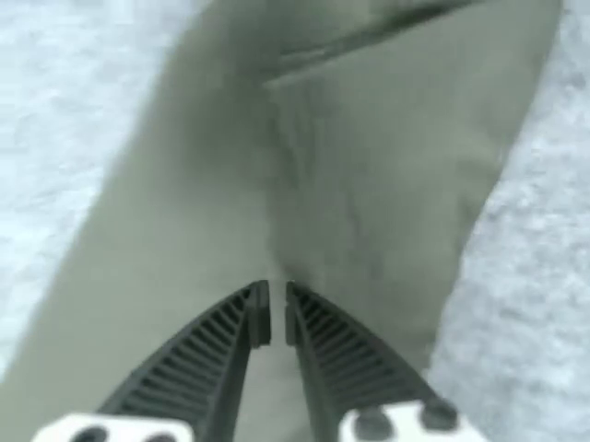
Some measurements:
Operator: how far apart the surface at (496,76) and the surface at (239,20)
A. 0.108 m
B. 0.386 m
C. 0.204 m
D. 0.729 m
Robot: A. 0.108 m
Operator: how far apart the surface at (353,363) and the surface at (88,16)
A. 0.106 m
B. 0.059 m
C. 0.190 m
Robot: C. 0.190 m
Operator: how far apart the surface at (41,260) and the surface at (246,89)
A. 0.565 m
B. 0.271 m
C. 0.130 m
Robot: C. 0.130 m
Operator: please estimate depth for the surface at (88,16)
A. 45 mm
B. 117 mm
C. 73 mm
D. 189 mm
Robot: D. 189 mm
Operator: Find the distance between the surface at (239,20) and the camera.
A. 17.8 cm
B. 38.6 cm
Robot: A. 17.8 cm
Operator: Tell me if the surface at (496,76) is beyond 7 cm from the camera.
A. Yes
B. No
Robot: A. Yes
